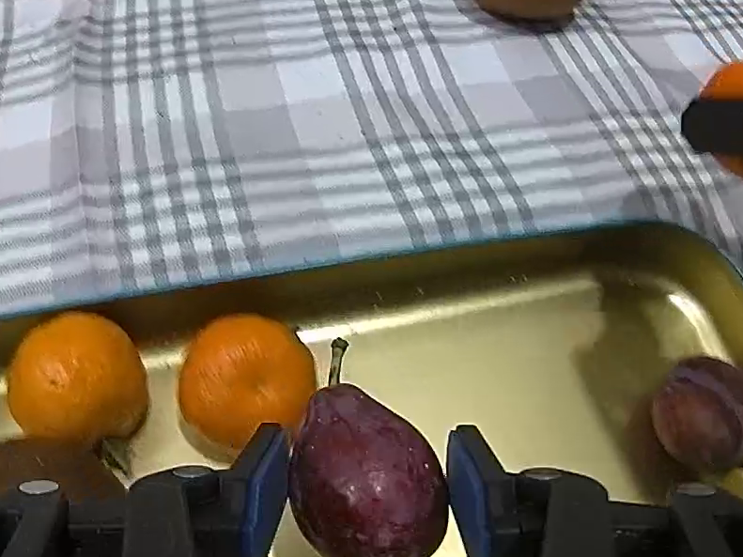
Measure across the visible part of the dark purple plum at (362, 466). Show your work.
Physical size ≈ 3.2 cm
Opposite edges: (296, 521), (412, 425)
Apparent size = √((412 − 296)² + (521 − 425)²) = 151 px
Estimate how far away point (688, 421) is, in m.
0.217
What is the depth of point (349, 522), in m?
0.132
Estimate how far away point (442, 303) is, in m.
0.254
